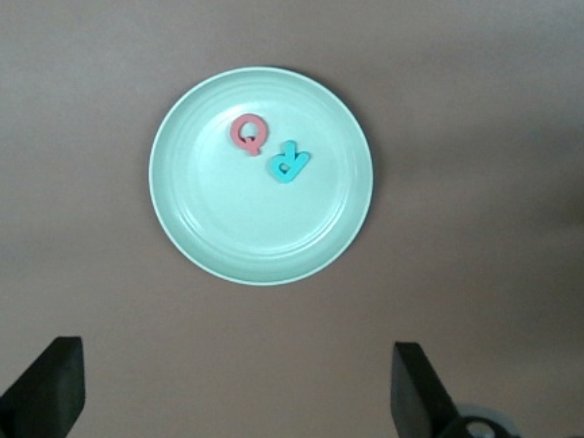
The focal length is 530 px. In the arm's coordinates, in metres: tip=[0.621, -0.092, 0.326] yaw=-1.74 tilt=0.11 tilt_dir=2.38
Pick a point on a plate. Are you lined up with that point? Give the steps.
Plate: pixel (260, 173)
Where the gripper would land: (281, 175)
Error right in the picture ≈ -0.020 m
Error up in the picture ≈ 0.001 m
Picture right, in the arm's axes = (cos(yaw), sin(yaw)) = (cos(-1.74), sin(-1.74)) = (-0.168, -0.986)
Picture up, in the arm's axes = (-sin(yaw), cos(yaw)) = (0.986, -0.168)
Move = error right * picture right + error up * picture up = -0.020 * (-0.168, -0.986) + 0.001 * (0.986, -0.168) = (0.004, 0.020) m
Target = tip + move = (0.621, -0.092) + (0.004, 0.020) = (0.625, -0.072) m
Distance to move = sqrt(0.004^2 + 0.020^2) = 0.02040 m
Lined up (within 0.02 m)? 0.02040 >= 0.02, so no
